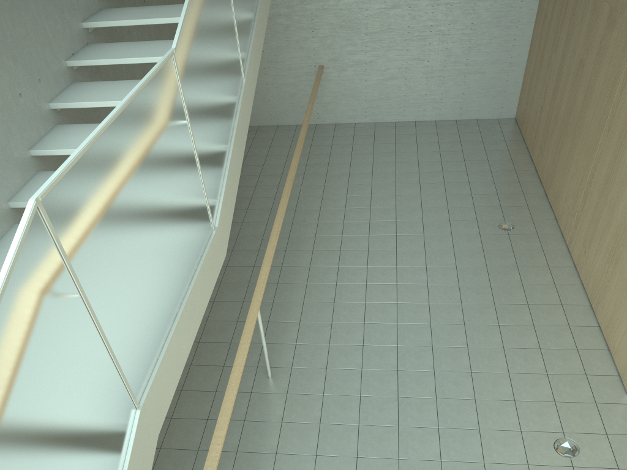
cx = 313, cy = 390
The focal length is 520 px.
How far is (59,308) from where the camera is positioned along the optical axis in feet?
5.79

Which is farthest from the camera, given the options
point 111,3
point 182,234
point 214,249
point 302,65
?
point 302,65

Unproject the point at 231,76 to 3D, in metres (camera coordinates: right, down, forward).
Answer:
(-0.58, -2.22, 3.67)

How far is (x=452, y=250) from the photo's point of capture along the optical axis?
5.91 meters

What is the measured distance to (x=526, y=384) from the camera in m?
4.48

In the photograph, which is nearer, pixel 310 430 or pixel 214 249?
pixel 214 249

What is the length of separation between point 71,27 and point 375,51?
16.2 feet

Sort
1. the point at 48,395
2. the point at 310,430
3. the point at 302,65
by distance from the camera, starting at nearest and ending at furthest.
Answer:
the point at 48,395 → the point at 310,430 → the point at 302,65

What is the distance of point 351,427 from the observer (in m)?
4.29

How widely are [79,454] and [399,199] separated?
5.91m

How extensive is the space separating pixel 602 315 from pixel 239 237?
13.5 feet

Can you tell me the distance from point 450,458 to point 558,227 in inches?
144

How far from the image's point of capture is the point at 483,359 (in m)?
4.72

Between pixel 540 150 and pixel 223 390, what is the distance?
17.8ft

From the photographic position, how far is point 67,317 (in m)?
1.81

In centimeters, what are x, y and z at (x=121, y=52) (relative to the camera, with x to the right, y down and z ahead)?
(-161, -283, 435)

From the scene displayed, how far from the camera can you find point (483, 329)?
4985 mm

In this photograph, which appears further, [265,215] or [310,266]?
[265,215]

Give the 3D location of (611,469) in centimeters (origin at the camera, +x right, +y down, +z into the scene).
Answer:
(222, 59, 386)

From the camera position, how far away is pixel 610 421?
13.6ft

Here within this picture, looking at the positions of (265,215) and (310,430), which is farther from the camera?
(265,215)

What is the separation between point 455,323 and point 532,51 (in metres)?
5.07

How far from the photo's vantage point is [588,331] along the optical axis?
16.0 feet
